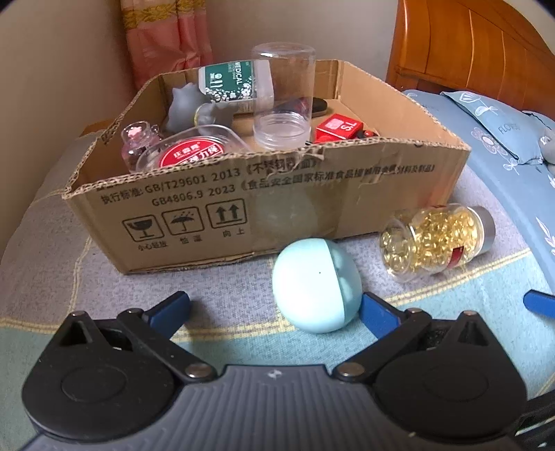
Does the pale blue egg-shaped case at (x=316, y=284) have a width larger than 4in? (yes/no) no
Answer down or up: on screen, which way is the cardboard box at (x=243, y=207) from the pale blue egg-shaped case at (x=316, y=284)? up
